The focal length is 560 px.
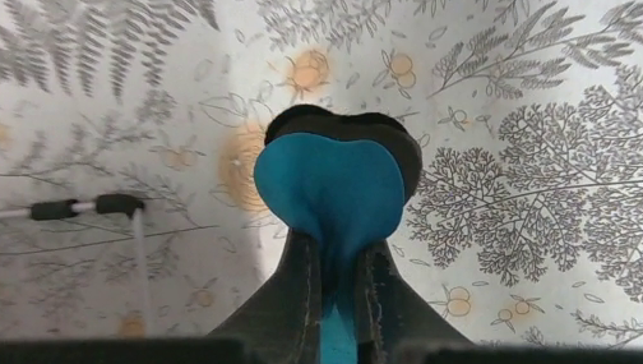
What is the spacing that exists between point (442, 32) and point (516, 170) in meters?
0.073

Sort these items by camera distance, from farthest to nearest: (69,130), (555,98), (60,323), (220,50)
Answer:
(60,323) → (69,130) → (220,50) → (555,98)

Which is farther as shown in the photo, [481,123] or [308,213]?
[481,123]

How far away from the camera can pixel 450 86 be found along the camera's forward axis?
0.837 ft

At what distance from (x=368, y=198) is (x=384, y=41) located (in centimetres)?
15.4

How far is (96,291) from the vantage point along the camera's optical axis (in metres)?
0.315

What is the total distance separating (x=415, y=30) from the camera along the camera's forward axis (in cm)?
25.5

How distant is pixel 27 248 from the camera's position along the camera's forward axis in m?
0.321

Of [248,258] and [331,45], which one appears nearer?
[331,45]

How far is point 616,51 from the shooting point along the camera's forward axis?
0.776 feet

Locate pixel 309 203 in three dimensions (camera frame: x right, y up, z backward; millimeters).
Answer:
(-3, -5, -125)

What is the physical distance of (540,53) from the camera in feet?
0.800

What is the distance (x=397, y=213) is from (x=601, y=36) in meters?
0.171

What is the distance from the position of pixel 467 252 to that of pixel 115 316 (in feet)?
0.644

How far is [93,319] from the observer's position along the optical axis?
12.54 inches

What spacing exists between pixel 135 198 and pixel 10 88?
0.095 m

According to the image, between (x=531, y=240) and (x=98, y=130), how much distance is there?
0.229 meters

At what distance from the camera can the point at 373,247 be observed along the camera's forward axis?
0.402 feet

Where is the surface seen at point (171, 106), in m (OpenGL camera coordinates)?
(-0.077, 0.039, -0.288)

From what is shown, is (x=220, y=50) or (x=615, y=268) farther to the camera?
(x=220, y=50)

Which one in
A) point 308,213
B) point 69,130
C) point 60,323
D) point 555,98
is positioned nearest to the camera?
point 308,213

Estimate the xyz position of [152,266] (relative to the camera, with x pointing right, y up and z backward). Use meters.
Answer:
(-0.091, -0.046, -0.305)

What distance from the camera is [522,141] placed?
0.251 meters
